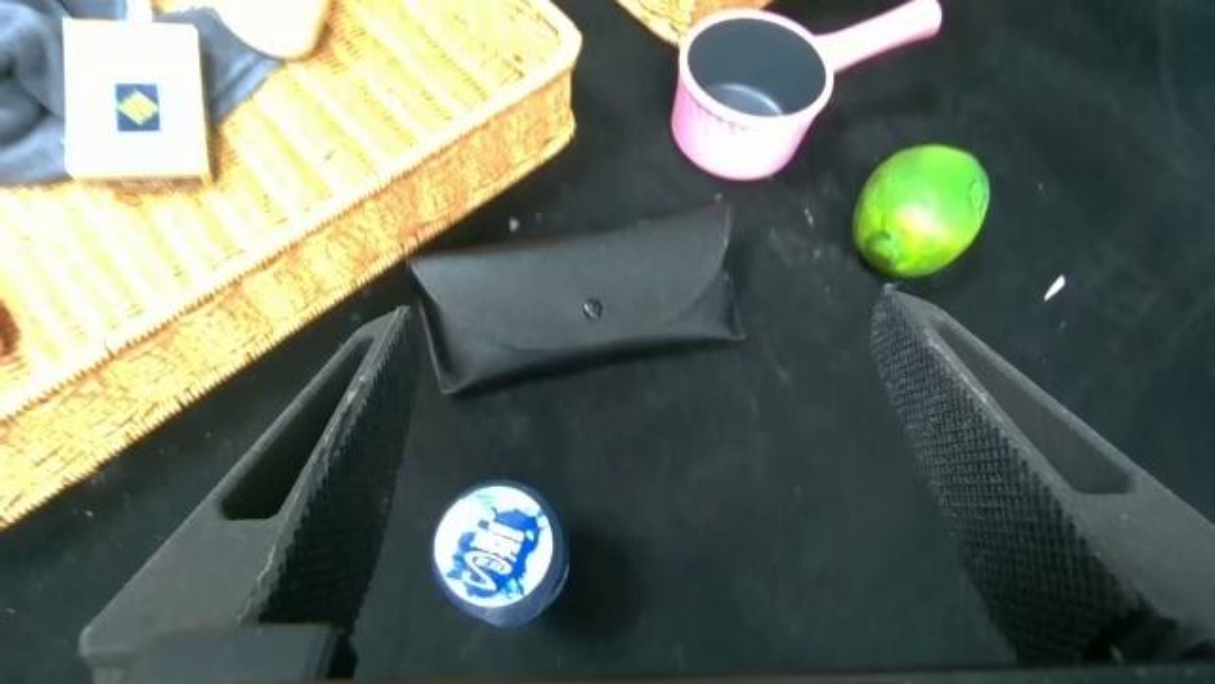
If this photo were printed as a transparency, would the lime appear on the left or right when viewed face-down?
Left

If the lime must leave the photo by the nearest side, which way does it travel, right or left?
Right

